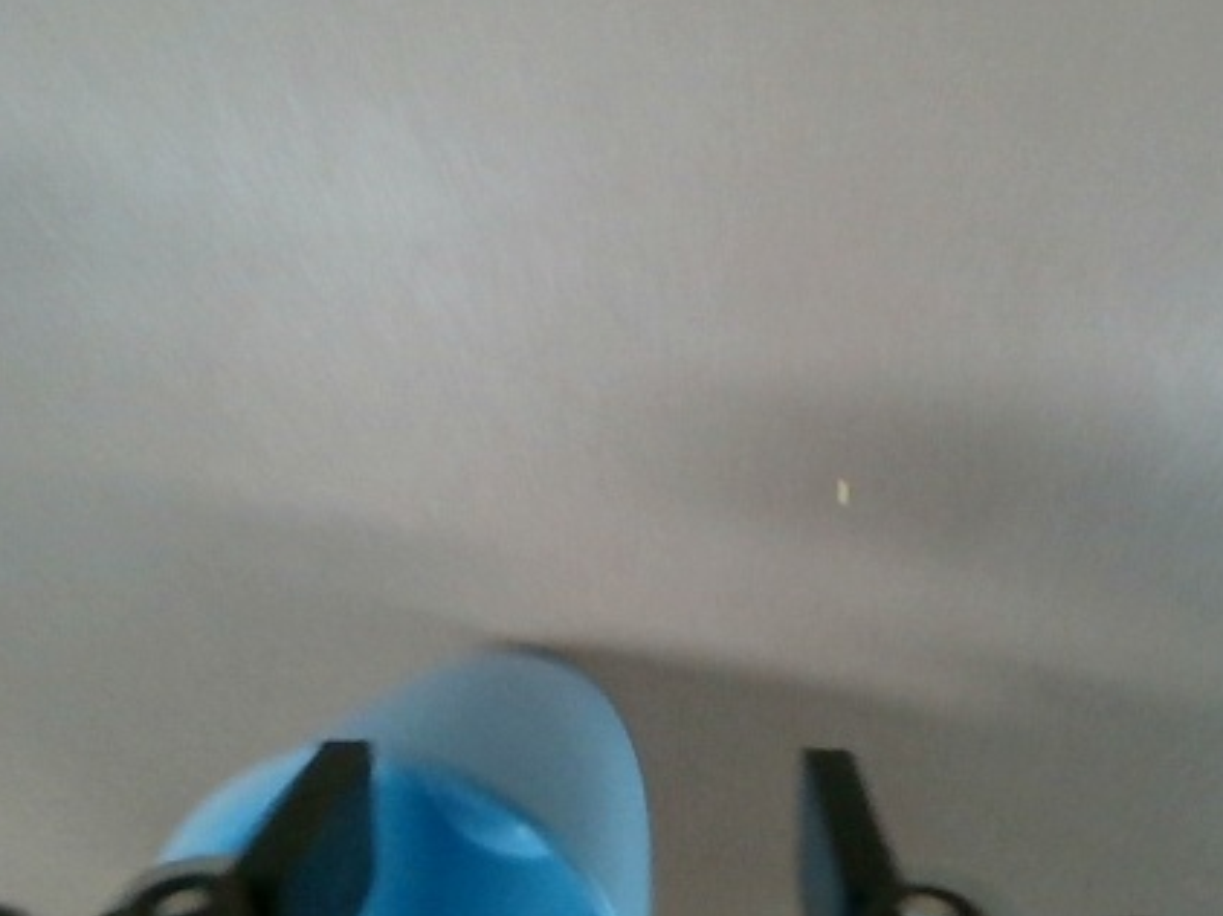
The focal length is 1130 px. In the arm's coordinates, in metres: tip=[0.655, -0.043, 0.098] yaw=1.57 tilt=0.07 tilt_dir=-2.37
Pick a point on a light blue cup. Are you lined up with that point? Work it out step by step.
Light blue cup: pixel (505, 871)
Spot straight below the gripper: (635, 666)
Error right in the picture ≈ -0.032 m
Error up in the picture ≈ -0.048 m
Picture right, in the arm's axes = (cos(yaw), sin(yaw)) = (cos(1.57), sin(1.57)) = (0.001, 1.000)
Picture up, in the arm's axes = (-sin(yaw), cos(yaw)) = (-1.000, 0.001)
Move = error right × picture right + error up × picture up = -0.032 × (0.001, 1.000) + (-0.048) × (-1.000, 0.001) = (0.048, -0.032) m
New position = tip + move = (0.655, -0.043) + (0.048, -0.032) = (0.703, -0.075) m
Distance to move = √(0.048² + (-0.032)²) = 0.058 m
Lined up (within 0.02 m)? 0.058 ≥ 0.02, so no
